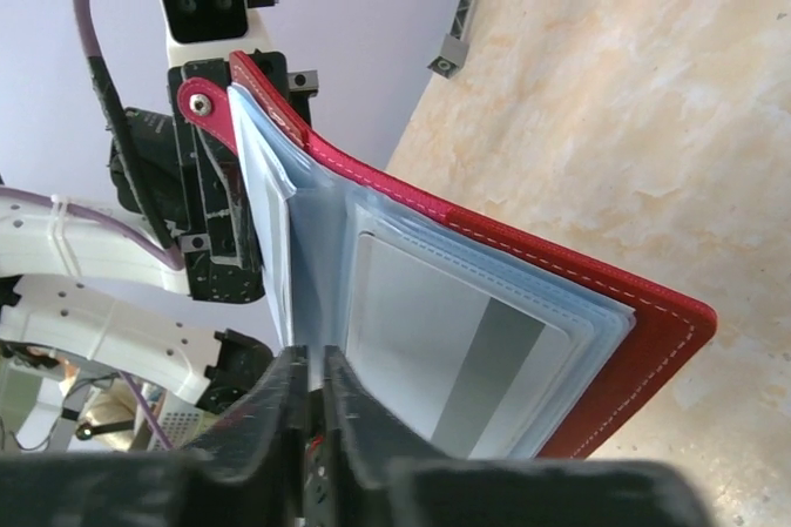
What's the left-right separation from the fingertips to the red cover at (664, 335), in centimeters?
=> right 7.6
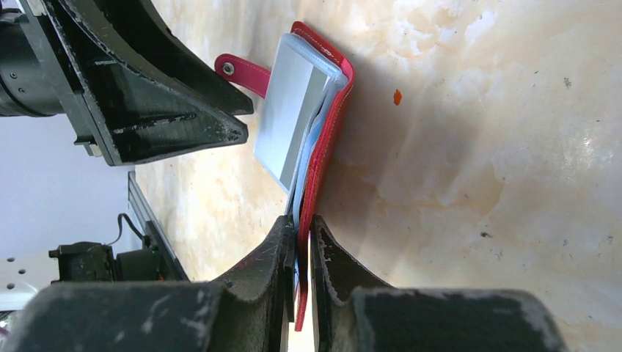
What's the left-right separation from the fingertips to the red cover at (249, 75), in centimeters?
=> left 4.1
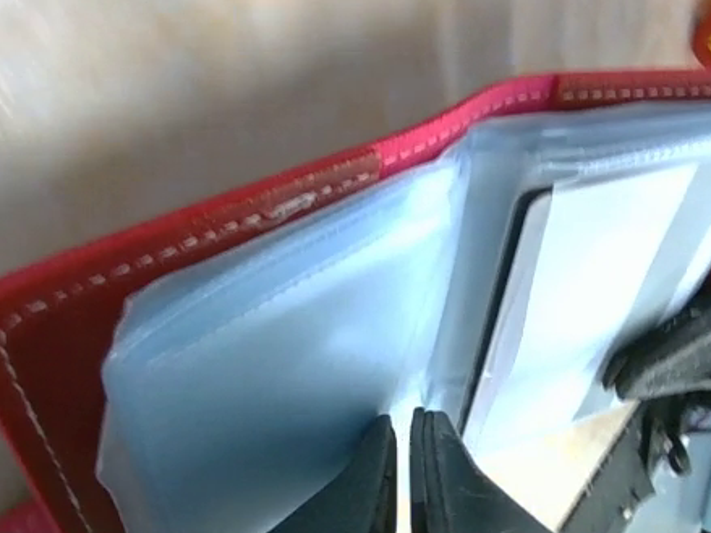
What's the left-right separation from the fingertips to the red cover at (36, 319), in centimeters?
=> left 4.4
